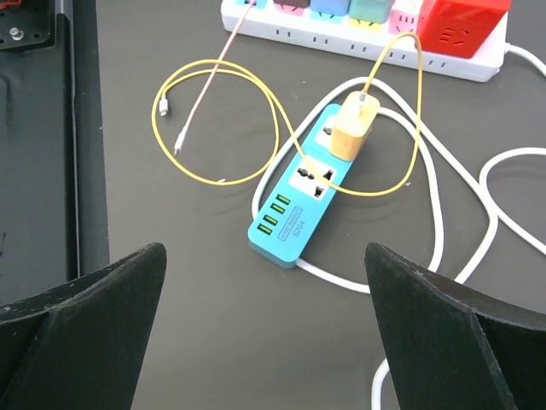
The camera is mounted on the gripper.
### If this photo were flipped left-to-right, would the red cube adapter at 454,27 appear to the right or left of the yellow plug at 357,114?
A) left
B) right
A) left

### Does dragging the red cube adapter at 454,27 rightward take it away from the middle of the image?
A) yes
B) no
A) yes

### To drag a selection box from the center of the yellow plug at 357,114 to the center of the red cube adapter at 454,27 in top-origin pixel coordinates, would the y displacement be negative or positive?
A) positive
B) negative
B) negative

